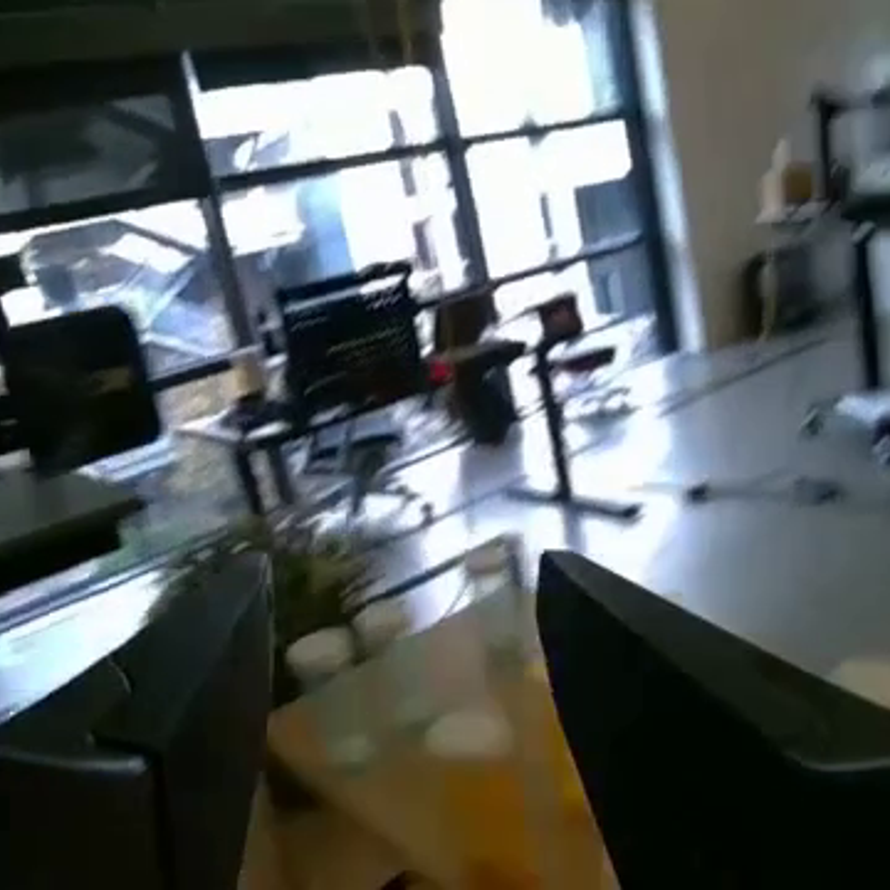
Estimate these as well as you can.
If we only count the gripper's forward direction, how far is the white cap near [317, 656] from the fingertips, in inches?
8.4 inches
Which way and how far, horizontally and vertically, to line the fingers up with the white cap near [317, 656], in inches?
Left: 0.9 inches, then down: 6.4 inches
